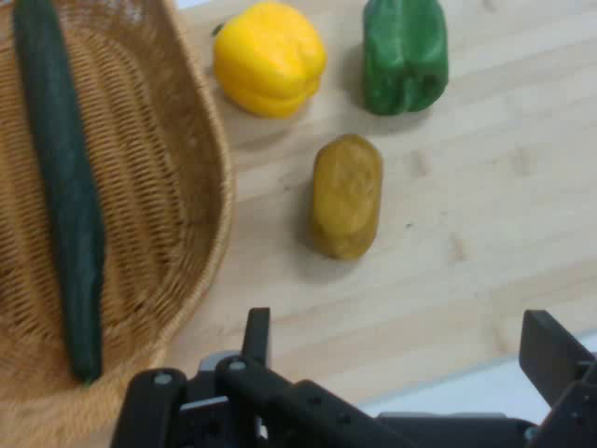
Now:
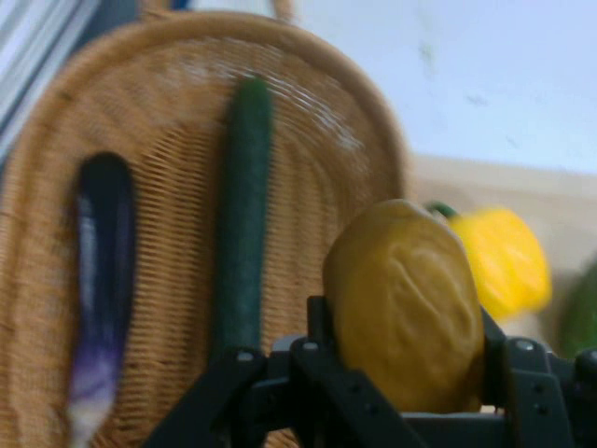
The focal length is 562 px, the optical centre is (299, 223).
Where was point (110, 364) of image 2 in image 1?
out of view
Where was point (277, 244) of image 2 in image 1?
[100, 123]
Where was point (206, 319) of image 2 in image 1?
[59, 209]
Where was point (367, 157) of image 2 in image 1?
[148, 15]
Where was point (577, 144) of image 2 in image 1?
out of view
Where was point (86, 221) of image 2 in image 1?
out of view
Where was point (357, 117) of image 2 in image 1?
out of view
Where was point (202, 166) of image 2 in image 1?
[12, 87]
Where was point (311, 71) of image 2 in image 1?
out of view
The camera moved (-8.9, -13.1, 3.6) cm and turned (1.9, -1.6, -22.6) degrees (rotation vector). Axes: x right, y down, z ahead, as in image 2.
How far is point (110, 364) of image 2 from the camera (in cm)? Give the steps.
Same point in image 1: out of view, so can't triangulate
Depth ≈ 35.9 cm
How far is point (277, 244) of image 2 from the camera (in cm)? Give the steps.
Same point in image 1: (100, 123)
Lens distortion: small
Without the rotation = (100, 123) rotated by (-1.9, 1.6, 22.6) degrees = (168, 78)
Disparity in y = 78 - 244 = -166 px
Pixels from centre = 78 - 223 = -145 px
Depth = (focal length · move down - pixels from centre · move ahead) / disparity = (562 · (-13.1) - (-145) · 3.6) / (-166) = (-7362.2 - (-522)) / (-166) = -6840.2 / (-166) = 41.2 cm
